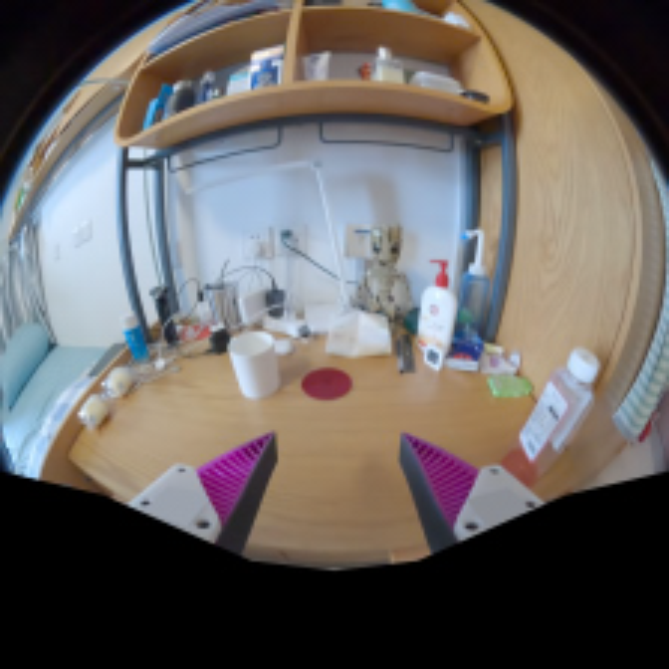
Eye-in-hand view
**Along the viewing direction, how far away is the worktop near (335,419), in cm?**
Looks like 37.5 cm.

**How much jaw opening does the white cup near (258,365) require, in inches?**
It measures about 2.6 in.

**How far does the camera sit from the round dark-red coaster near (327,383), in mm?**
About 448 mm.

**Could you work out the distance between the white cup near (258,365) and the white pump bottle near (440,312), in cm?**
Around 33.4 cm, point to point.

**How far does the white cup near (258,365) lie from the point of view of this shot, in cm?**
I'd say 38.3 cm.

